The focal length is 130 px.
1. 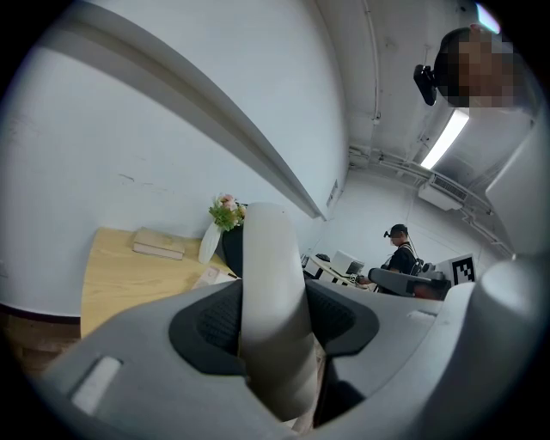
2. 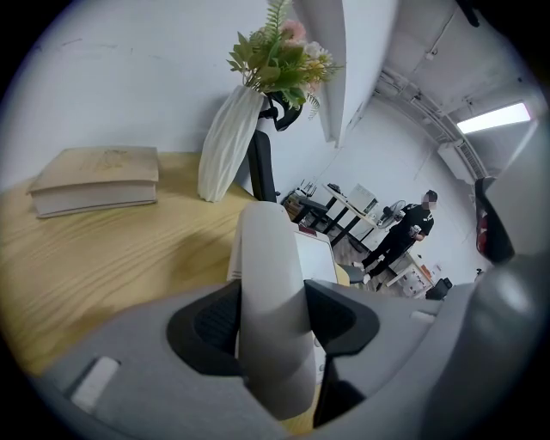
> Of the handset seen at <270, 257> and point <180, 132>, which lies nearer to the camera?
the handset seen at <270, 257>
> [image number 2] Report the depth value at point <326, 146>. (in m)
2.21 metres
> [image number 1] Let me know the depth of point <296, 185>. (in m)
1.47 metres
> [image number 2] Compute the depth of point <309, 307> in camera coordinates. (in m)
0.09 metres
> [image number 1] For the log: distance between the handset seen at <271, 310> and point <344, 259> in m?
1.82 metres
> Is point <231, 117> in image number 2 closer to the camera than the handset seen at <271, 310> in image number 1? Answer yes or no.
no
